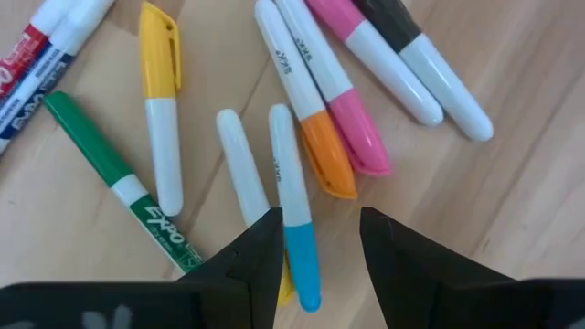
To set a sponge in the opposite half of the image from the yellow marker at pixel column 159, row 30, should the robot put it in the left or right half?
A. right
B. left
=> A
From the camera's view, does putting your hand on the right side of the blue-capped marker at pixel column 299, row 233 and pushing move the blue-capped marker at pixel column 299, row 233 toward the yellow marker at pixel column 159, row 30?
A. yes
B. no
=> A
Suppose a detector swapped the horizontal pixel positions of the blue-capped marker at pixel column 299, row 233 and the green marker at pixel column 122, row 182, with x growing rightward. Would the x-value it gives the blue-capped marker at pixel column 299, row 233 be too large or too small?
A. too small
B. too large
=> A
